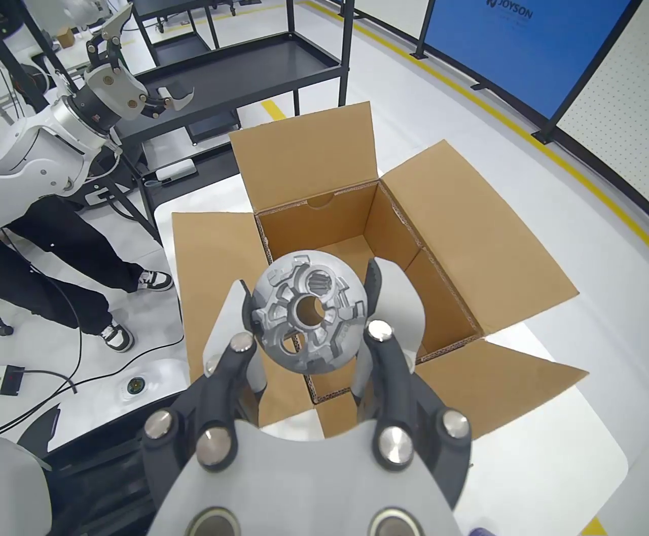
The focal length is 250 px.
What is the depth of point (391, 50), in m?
2.40
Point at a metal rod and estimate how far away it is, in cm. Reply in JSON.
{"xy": [348, 25], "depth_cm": 62.7}
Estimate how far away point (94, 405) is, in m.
0.64
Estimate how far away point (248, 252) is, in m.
0.35
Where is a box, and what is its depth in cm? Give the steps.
Pixel: (480, 274)
Endpoints: (172, 218), (566, 299)
Span in the image = √((566 - 172)² + (299 - 218)²) = 402 px
Real span ≈ 53.1 cm
Distance from the camera = focal length · real span / span in the image = 250 · 53.1 / 402 = 33.0 cm
